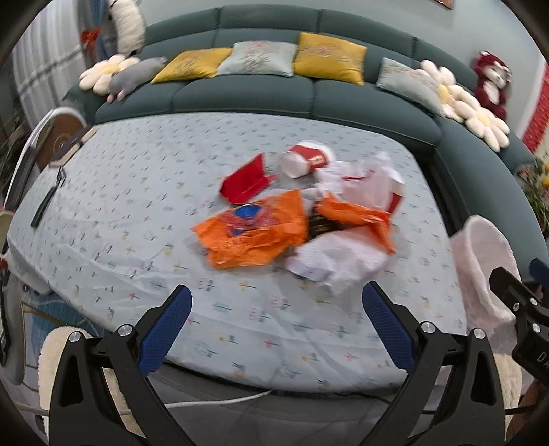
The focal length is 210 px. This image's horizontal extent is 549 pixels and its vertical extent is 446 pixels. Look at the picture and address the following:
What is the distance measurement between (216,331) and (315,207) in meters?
0.213

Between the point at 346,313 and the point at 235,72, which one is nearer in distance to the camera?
the point at 346,313

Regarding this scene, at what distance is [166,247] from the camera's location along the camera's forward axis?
0.280 meters

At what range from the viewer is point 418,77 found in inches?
31.70

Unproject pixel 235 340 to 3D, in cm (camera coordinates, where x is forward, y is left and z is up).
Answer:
(21.3, 4.6, -13.5)

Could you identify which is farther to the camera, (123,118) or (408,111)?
(123,118)

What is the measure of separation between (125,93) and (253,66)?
782 mm

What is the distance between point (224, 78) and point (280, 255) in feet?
3.368

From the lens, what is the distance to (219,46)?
104.3cm

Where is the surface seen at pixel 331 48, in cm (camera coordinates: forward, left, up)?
(88.2, -32.7, 100.8)

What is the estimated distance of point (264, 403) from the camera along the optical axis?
0.169 m

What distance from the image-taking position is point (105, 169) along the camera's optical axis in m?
0.391

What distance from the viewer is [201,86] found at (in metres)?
0.862

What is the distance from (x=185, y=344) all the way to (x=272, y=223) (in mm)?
192

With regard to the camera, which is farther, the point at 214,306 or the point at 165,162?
the point at 165,162

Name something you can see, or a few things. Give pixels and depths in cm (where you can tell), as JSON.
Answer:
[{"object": "orange wrapper", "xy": [254, 233], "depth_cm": 27.5}, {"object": "red card", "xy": [245, 184], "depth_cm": 34.1}, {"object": "lined bin", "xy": [484, 271]}, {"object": "toppled paper cup", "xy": [302, 161], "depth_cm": 34.6}, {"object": "table", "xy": [103, 220], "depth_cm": 30.3}, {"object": "crumpled white paper", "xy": [336, 261], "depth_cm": 22.2}]

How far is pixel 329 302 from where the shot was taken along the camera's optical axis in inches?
9.65

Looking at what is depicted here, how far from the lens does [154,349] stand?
2.62 inches
